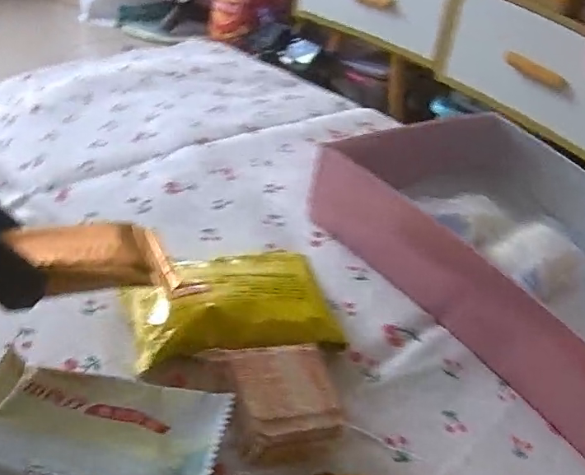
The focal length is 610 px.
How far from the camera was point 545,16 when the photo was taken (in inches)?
40.03

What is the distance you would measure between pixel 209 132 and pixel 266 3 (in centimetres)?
121.6

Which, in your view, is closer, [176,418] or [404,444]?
[176,418]

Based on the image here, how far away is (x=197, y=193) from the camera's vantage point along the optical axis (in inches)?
13.66

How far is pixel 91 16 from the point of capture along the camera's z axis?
1829 mm

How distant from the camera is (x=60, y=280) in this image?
199 mm

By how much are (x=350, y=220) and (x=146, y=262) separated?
134 mm

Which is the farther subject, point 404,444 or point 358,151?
point 358,151

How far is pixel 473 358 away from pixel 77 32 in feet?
5.841

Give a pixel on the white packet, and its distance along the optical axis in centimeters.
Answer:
(91,444), 17.5 centimeters

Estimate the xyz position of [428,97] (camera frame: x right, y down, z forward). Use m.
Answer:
(0.309, -0.320, 1.339)

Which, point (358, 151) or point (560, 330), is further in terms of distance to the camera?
point (358, 151)

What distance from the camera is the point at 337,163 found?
31.6 centimetres

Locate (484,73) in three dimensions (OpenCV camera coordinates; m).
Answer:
(0.380, -0.332, 1.144)

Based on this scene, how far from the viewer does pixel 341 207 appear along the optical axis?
322 mm

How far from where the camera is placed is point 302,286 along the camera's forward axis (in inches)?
10.26

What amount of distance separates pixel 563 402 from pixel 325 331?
0.114 m

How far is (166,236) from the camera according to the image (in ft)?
1.001
